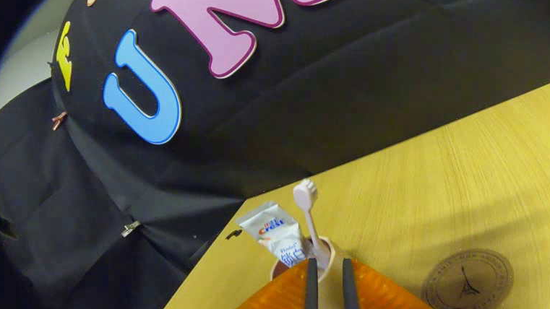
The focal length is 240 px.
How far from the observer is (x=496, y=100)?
265mm

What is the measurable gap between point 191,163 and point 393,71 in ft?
1.934

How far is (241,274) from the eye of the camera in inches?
15.87

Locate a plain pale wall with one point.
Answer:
[24, 74]

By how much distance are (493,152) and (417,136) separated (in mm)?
180

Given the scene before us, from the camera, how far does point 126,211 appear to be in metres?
0.963

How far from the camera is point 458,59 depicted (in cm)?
25.5

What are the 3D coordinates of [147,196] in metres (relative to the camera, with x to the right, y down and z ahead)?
(-0.580, 0.204, 0.921)

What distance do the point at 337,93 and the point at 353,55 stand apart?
3.36 inches

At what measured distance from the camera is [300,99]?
41.7 cm

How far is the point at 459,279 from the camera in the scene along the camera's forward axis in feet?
0.439

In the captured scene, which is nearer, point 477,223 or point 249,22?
point 477,223

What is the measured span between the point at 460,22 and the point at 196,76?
0.493 meters

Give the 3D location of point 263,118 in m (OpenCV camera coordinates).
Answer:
(-0.025, -0.083, 0.476)

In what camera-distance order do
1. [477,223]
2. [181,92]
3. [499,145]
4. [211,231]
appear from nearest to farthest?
1. [477,223]
2. [499,145]
3. [181,92]
4. [211,231]

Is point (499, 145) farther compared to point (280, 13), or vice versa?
point (280, 13)

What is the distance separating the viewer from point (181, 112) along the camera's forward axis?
20.78 inches

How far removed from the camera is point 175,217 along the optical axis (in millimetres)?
924
